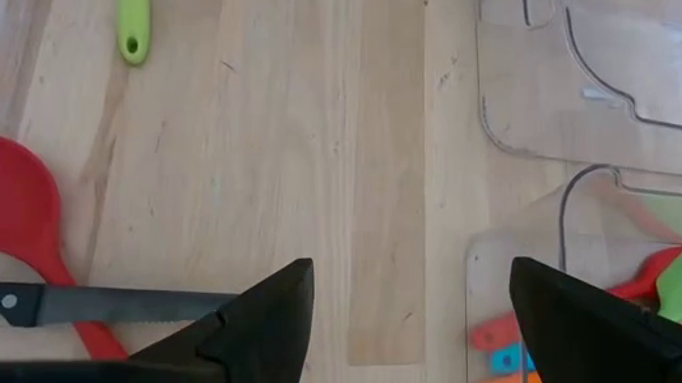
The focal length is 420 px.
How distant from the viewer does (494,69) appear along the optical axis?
0.313 m

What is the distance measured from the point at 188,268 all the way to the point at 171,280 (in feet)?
0.034

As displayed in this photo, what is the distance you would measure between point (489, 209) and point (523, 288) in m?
0.197

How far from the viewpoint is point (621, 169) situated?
1.027ft

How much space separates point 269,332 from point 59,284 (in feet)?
0.614

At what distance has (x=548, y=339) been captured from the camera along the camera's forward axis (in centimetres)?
8.3

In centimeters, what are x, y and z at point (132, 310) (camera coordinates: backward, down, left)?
(-21.2, 5.9, 10.2)

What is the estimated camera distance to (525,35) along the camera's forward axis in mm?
327

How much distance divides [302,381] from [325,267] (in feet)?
0.211

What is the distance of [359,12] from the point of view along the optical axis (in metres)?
0.302

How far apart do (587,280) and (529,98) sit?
0.460 ft

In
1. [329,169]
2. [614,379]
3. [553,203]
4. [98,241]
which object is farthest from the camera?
[553,203]

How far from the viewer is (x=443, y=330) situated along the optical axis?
255 mm

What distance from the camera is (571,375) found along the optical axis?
0.075 meters

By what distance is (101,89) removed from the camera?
25.4 cm

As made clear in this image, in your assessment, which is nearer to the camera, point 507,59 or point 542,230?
point 542,230

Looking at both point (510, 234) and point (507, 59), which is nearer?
point (510, 234)

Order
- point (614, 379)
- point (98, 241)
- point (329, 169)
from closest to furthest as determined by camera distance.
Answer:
point (614, 379)
point (98, 241)
point (329, 169)

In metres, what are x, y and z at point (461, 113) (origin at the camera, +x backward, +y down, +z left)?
(-0.298, -0.056, -0.087)

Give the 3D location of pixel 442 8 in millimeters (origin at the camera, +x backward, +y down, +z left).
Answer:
(-318, -139, -78)

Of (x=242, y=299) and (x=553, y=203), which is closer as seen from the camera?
(x=242, y=299)

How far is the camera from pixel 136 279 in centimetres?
23.1

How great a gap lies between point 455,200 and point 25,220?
242 mm
